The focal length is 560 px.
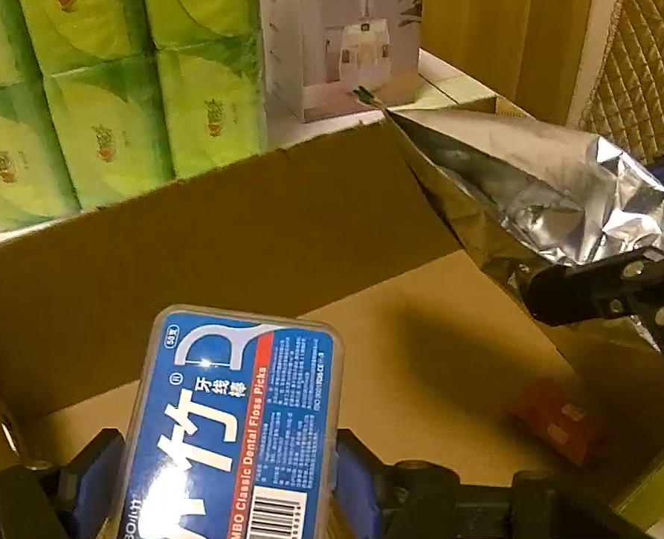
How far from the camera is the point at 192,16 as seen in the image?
352 mm

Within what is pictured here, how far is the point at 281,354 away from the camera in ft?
0.509

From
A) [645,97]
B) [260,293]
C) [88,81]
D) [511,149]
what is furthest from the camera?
[645,97]

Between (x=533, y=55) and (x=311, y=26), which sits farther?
(x=533, y=55)

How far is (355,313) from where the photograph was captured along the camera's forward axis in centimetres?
35.6

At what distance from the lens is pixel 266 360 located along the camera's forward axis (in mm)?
153

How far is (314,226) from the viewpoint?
0.304 m

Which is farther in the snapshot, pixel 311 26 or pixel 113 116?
pixel 311 26

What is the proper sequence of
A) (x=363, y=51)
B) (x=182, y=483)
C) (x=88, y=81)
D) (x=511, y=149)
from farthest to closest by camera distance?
1. (x=363, y=51)
2. (x=88, y=81)
3. (x=511, y=149)
4. (x=182, y=483)

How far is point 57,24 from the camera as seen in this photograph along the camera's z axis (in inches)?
12.38

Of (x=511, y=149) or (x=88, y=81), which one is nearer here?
(x=511, y=149)

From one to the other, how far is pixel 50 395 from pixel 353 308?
0.193m

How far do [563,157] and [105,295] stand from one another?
0.689ft

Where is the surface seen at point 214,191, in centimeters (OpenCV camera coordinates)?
(-5.4, -3.7, 25.3)

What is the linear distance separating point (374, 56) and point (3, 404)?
1.434 feet

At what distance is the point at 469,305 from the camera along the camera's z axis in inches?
14.47

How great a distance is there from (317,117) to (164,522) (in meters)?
0.460

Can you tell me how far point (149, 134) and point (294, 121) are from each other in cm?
17.0

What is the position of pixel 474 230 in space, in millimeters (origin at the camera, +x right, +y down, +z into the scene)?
(45, -13, 171)

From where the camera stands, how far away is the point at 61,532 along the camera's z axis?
70mm

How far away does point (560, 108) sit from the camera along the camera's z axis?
1.001 meters

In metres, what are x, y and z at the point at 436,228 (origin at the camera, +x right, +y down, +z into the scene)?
(0.071, -0.028, 0.369)

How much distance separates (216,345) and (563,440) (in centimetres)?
21.6
